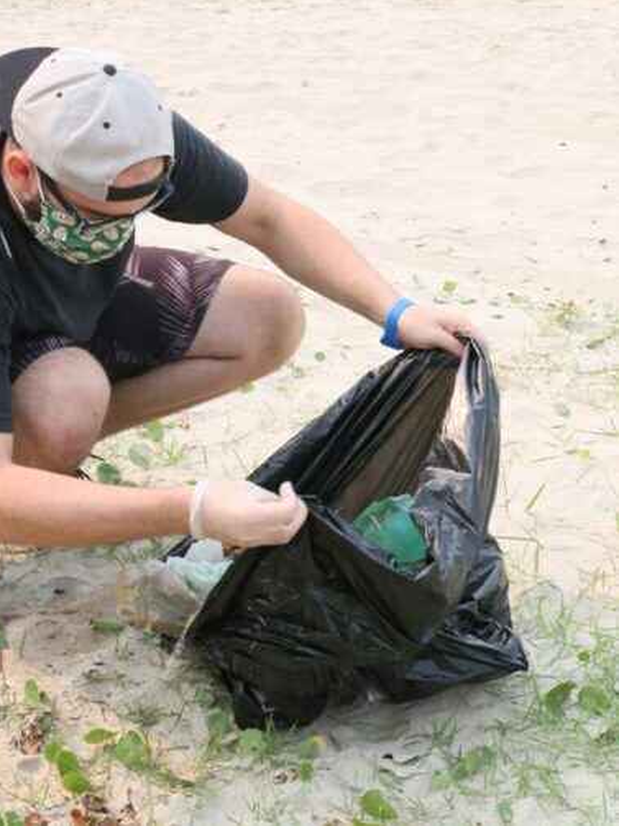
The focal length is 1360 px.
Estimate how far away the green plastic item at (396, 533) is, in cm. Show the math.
Opposite edges: (386, 497), (410, 571)
Actual size ≈ 11.9 cm
Size in pixels = √((410 − 386)² + (571 − 497)²) = 78 px
Depth = focal length × actual size / size in pixels = 1360 × 11.9 / 78 = 207.5 cm
